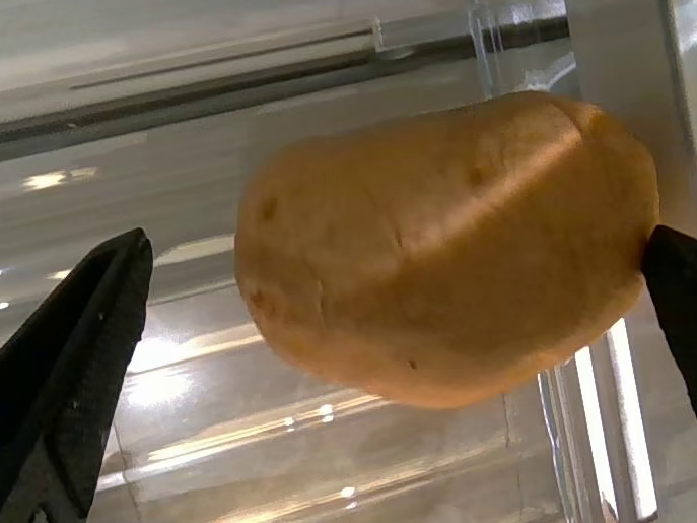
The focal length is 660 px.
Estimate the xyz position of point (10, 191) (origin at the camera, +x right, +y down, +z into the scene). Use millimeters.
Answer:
(-99, -20, 190)

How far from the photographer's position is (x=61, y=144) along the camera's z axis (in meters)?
0.189

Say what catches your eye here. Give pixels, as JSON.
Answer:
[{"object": "potato", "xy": [443, 240]}, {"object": "drawer floor", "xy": [301, 496]}]

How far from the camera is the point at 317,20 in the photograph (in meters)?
0.186

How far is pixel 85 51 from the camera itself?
0.179 m

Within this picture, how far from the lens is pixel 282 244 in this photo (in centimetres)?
11.4

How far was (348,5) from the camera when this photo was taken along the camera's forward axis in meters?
0.186

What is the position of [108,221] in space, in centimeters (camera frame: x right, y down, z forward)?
(-7.1, -1.2, 19.2)

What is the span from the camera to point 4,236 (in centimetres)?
19.1

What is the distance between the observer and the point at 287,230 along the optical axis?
114mm

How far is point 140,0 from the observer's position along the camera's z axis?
176 mm
